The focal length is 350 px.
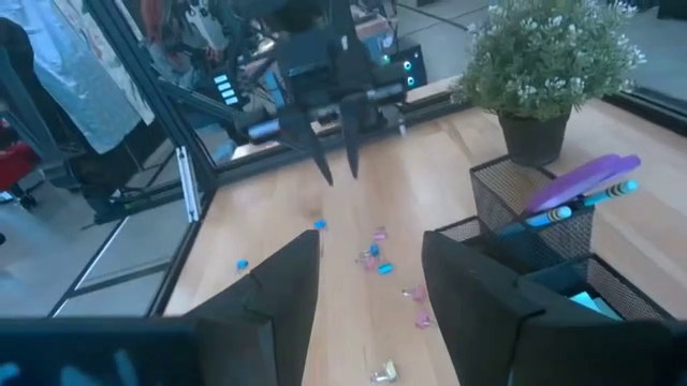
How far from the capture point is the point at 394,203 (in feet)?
1.660

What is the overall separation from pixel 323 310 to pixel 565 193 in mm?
265

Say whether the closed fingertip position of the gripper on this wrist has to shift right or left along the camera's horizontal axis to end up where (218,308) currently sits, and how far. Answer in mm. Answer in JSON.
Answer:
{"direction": "left", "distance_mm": 32}

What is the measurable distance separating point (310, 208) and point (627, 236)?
40.2 centimetres

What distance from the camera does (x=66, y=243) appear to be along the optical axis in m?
2.907

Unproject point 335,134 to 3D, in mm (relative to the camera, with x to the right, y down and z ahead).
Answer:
(-15, -119, 714)

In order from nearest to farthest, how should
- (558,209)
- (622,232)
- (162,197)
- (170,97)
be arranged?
1. (558,209)
2. (622,232)
3. (170,97)
4. (162,197)

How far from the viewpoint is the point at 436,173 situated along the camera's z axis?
534mm

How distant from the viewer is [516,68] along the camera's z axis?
37.7cm

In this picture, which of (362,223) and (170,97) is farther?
(170,97)

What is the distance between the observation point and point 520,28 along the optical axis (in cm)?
37.1

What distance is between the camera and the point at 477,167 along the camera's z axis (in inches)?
13.61

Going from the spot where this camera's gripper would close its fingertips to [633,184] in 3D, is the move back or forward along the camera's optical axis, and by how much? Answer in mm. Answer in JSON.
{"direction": "forward", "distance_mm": 106}

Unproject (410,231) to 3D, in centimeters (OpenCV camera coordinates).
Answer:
(8.7, 4.9, 44.8)

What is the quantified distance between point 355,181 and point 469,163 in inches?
7.18

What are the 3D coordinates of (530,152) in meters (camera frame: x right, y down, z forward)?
(0.247, -0.053, 0.454)

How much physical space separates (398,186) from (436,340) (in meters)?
0.264

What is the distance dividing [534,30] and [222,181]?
0.614 metres

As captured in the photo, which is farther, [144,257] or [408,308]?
[144,257]

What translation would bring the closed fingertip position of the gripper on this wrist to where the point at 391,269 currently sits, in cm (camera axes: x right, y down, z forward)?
(4.6, 7.1, 29.4)

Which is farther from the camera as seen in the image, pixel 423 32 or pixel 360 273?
pixel 423 32

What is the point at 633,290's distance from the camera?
25.2cm

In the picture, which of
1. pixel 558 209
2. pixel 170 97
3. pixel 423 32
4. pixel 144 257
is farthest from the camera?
pixel 423 32

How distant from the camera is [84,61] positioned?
10.734 ft

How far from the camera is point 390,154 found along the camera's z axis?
626 millimetres

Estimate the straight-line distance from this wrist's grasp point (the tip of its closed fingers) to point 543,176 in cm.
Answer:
26.9

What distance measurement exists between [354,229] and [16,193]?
4.496 metres
